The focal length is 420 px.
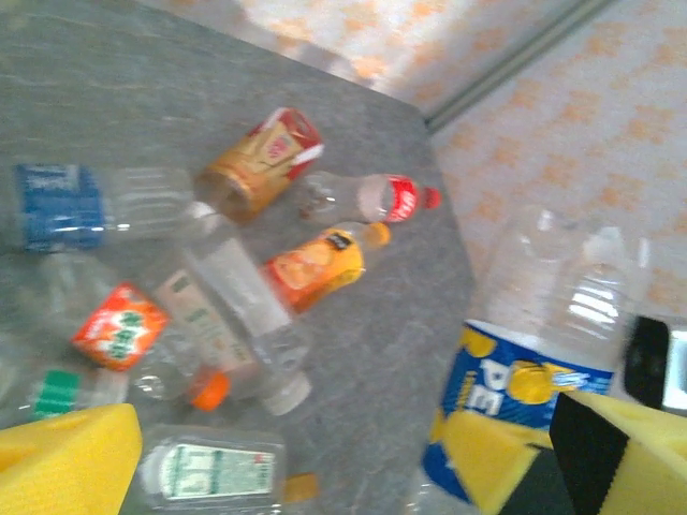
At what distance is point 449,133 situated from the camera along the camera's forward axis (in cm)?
79.4

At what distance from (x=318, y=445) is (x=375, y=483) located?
78 millimetres

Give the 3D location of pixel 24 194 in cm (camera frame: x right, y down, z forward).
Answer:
(-20.3, -4.1, 27.0)

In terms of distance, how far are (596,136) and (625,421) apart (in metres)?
0.650

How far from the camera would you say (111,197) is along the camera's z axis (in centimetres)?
30.5

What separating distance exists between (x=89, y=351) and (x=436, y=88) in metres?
0.671

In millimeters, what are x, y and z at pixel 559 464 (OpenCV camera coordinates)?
(48, 45, 91)

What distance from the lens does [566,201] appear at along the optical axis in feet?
2.077

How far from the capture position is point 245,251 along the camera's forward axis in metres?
0.332

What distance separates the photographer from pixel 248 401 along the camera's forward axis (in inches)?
14.82

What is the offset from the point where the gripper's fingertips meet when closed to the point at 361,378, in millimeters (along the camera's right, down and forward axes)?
(24, 97, 370)

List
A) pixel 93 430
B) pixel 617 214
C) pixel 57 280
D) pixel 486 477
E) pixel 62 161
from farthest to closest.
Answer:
1. pixel 617 214
2. pixel 62 161
3. pixel 57 280
4. pixel 486 477
5. pixel 93 430

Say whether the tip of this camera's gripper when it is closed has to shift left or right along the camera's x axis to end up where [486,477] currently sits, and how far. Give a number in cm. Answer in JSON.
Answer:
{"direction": "right", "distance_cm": 5.8}

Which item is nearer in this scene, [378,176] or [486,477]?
[486,477]

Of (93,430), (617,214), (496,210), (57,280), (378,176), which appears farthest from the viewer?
(496,210)

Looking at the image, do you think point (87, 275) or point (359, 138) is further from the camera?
point (359, 138)

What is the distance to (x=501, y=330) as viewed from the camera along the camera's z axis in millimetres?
188

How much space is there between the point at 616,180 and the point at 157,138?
0.591 metres

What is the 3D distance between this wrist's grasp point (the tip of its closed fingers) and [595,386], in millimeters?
142

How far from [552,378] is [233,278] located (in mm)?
219

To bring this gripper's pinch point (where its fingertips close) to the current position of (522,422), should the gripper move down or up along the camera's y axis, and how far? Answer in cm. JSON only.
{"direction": "down", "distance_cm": 3.6}

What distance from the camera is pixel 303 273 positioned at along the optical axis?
389 millimetres

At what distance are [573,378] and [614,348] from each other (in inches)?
1.01

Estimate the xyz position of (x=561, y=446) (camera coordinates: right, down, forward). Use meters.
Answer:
(0.048, 0.040, 0.090)

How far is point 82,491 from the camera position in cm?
7.6

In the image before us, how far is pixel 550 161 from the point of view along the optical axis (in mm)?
652

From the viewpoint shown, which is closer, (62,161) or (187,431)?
(187,431)
